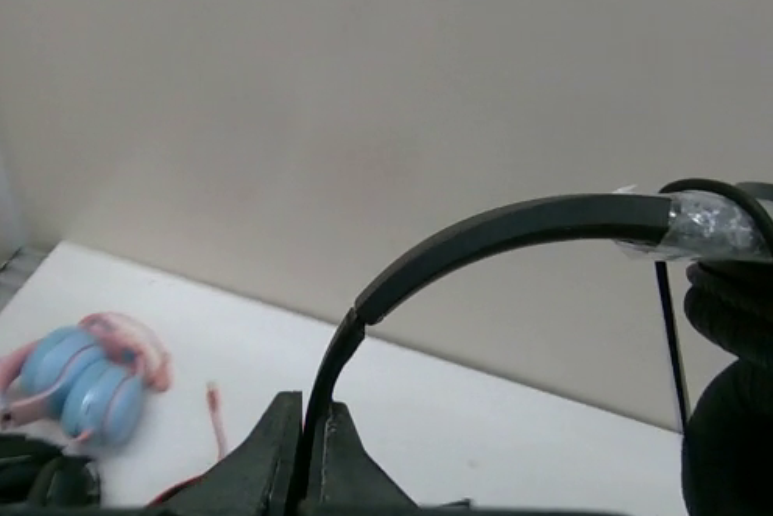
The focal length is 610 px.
Query: Rotating the image by a full turn, which half holds the earcup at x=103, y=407, right or left?
Result: Left.
Query: Dragging the headphones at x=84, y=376 to the right in the image: toward the centre or away from the centre?
Result: Toward the centre.
